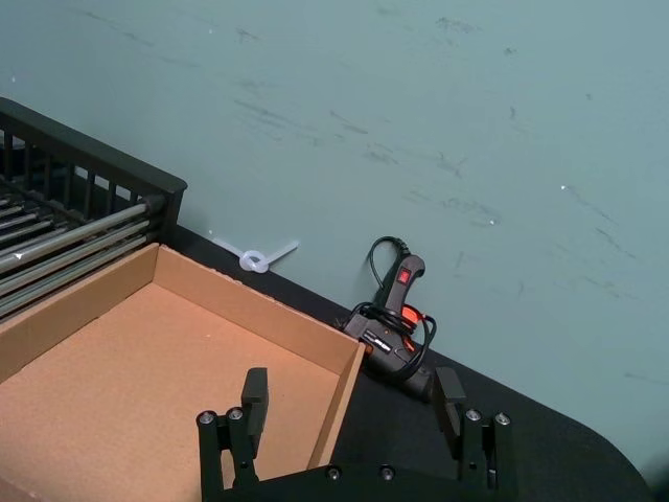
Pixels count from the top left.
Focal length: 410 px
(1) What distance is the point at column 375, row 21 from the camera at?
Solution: 34.1 centimeters
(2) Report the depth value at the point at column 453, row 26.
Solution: 32.5 centimeters
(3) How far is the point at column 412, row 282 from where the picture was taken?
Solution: 37.4 centimeters
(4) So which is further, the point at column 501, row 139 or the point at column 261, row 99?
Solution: the point at column 261, row 99
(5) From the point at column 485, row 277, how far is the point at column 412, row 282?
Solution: 7.1 centimeters
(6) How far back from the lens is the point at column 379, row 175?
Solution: 38.2 centimeters
